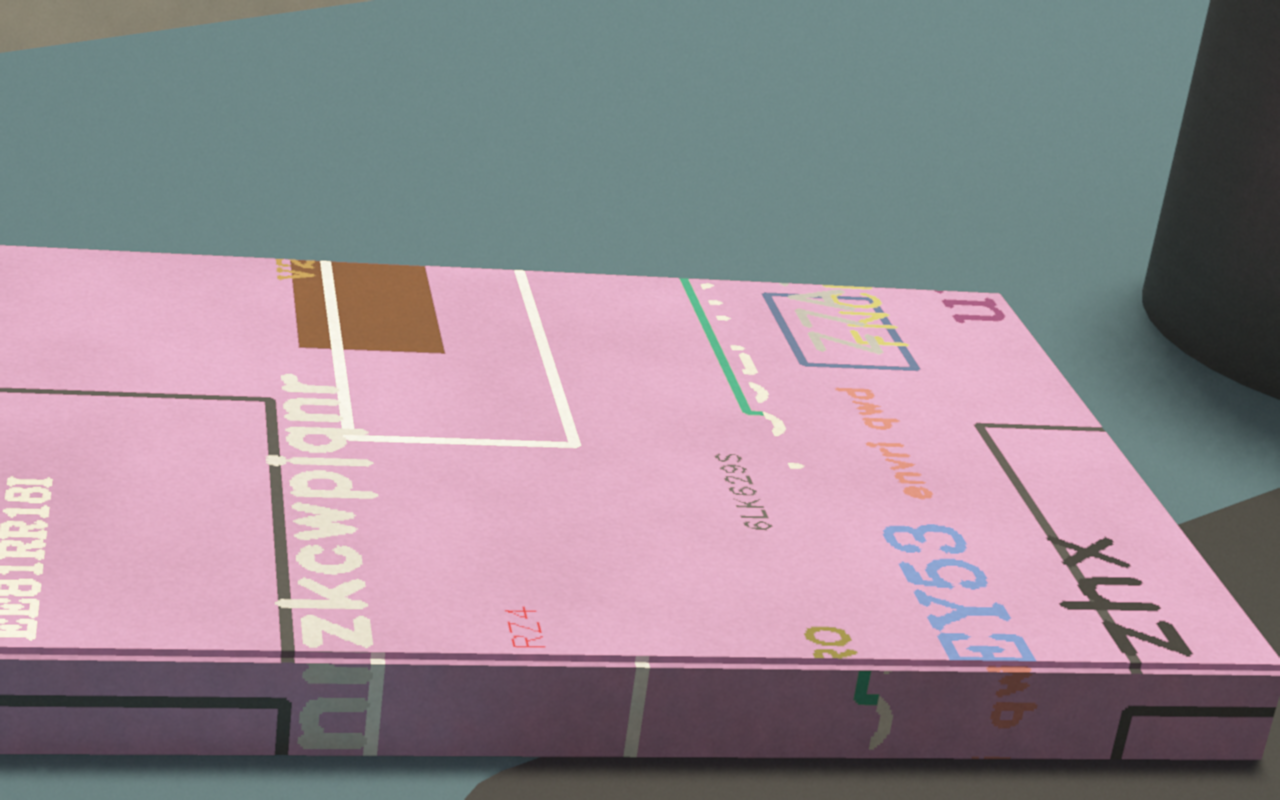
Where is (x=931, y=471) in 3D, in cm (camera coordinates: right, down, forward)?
(4.1, 1.0, 33.2)

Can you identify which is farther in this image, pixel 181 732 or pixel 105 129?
pixel 105 129

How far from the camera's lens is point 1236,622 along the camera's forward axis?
30.3cm

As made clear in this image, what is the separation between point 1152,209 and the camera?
49.1 cm

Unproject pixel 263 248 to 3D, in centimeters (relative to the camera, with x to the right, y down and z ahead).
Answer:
(-6.6, -2.7, 41.2)

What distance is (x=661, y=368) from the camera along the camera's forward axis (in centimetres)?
35.3

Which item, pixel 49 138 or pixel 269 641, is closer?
pixel 269 641

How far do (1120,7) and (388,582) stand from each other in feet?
1.354

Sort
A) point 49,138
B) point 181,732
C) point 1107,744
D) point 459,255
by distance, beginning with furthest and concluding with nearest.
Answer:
point 49,138 > point 459,255 > point 1107,744 > point 181,732

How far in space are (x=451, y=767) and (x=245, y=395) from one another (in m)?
0.075

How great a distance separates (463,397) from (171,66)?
0.625 ft

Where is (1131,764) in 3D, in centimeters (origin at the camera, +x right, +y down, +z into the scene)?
(6.2, 4.6, 29.5)

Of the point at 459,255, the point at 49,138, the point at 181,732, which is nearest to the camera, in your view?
the point at 181,732

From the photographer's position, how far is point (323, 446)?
31.6 cm

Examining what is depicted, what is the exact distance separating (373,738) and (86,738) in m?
0.033

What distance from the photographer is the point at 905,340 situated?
0.374m

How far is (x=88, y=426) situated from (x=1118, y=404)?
0.177 m

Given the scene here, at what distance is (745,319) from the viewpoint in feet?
1.227

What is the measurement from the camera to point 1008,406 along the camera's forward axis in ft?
1.168

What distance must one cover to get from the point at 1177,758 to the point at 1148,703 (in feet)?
0.033

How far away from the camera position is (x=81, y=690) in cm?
26.5

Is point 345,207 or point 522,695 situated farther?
point 345,207

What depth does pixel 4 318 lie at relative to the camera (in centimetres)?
34.0
